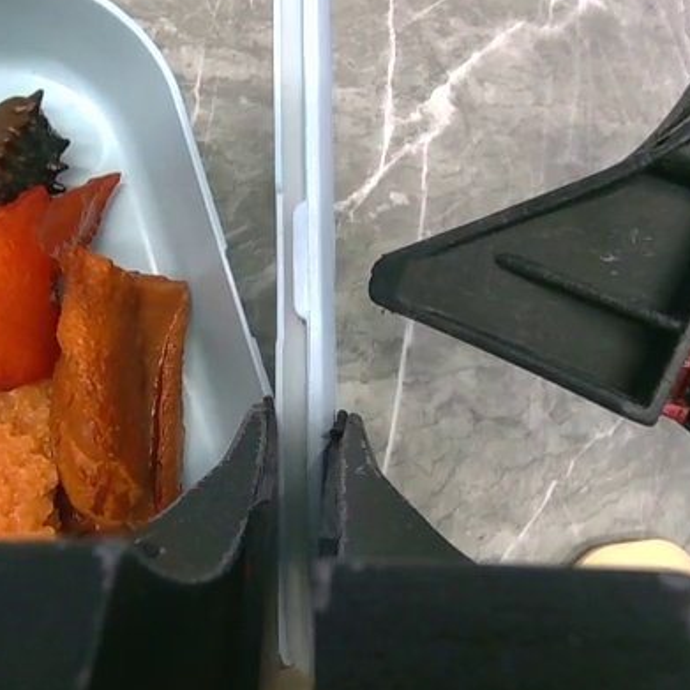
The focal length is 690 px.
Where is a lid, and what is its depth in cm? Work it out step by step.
Position in the image: (304, 366)
Endpoints: (277, 295), (332, 295)
Span in pixels = 332 − 277 = 55 px
Physical span ≈ 1.1 cm
Distance = focal length × physical span ÷ span in pixels = 690 × 1.1 ÷ 55 = 13.8 cm
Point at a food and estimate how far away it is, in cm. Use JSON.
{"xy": [11, 157], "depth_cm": 17.3}
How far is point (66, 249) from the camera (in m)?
0.17
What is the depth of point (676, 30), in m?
0.41
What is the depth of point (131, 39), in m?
0.18
